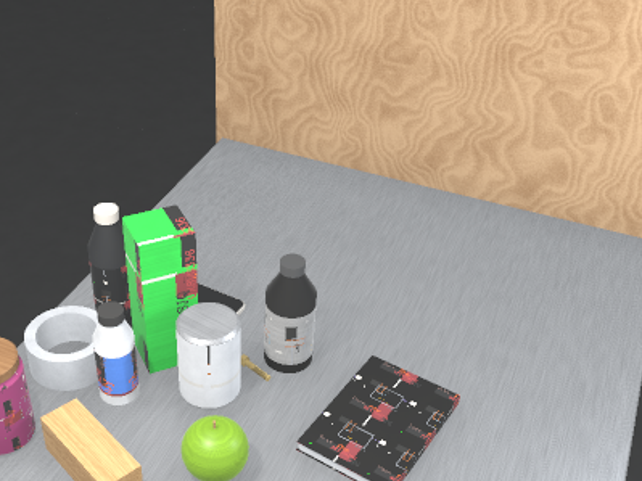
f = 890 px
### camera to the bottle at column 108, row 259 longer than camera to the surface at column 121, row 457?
yes

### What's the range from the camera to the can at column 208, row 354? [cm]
about 98.5cm

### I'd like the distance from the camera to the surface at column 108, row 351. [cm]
about 98.5cm

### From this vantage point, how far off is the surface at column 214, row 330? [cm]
about 99.2cm

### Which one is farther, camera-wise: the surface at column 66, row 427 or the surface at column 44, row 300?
the surface at column 44, row 300

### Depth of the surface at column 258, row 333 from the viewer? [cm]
about 115.5cm

